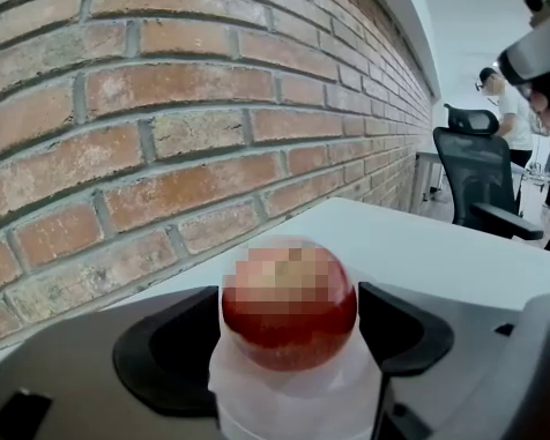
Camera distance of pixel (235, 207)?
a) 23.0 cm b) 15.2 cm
a
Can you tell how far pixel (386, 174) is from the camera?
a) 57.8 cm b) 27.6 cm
a
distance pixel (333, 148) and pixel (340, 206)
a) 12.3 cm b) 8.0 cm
a
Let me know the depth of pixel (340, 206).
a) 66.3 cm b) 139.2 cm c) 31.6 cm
c
